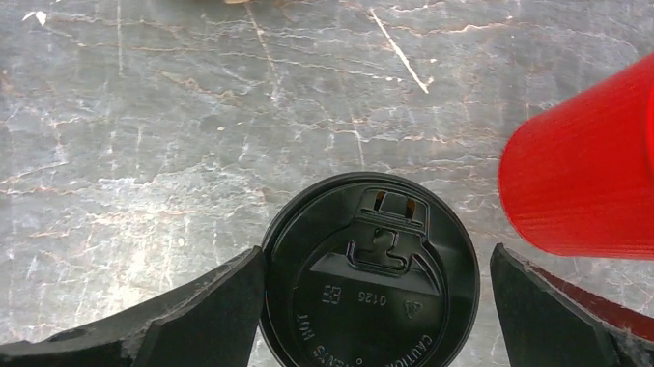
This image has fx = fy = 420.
The Euclidean distance from the gripper fingertips to the round black plastic lid is 0.8 centimetres.
